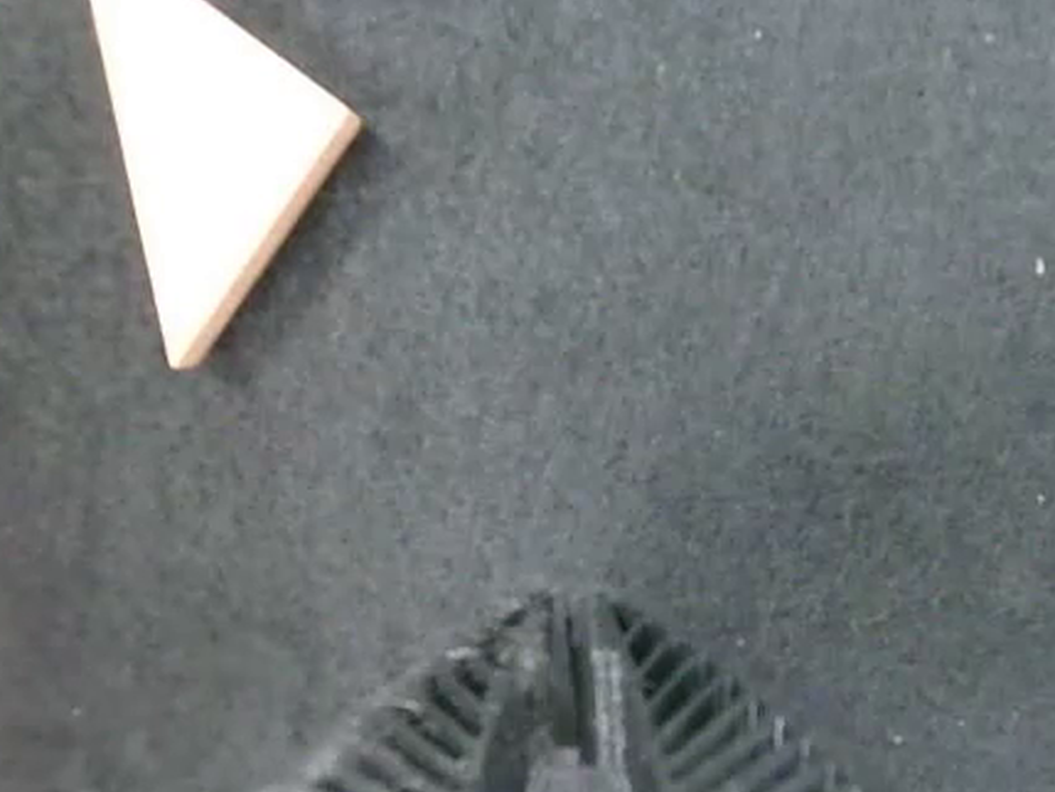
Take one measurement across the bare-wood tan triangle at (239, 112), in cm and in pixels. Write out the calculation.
Physical size ≈ 2.3 cm
Opposite edges: (120, 139), (328, 93)
Apparent size = √((328 - 120)² + (139 - 93)²) = 213 px
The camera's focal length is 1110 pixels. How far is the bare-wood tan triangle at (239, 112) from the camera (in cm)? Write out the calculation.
Distance = focal length · physical size / apparent size = 1110 · 2.3 / 213 = 12.0 cm
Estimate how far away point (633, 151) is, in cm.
12.9
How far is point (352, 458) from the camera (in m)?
0.133
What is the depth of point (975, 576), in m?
0.138
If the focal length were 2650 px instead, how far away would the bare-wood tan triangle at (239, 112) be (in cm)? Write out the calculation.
Distance = focal length · physical size / apparent size = 2650 · 2.3 / 213 = 28.6 cm
